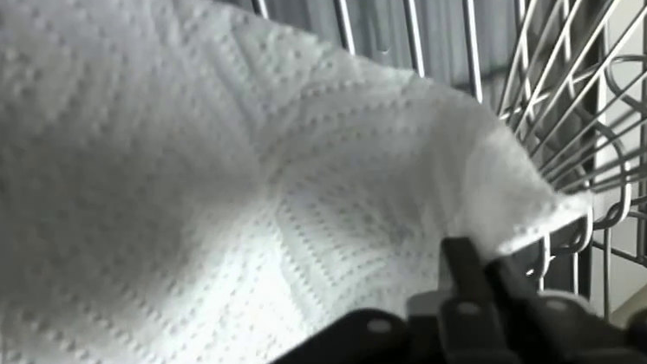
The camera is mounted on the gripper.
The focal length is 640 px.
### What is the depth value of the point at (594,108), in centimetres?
32.5

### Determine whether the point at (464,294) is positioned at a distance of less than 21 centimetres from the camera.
Yep

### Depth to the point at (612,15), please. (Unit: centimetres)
31.4

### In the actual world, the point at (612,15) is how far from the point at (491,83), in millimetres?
76

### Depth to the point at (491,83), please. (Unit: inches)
11.8

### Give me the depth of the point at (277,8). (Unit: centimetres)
22.4

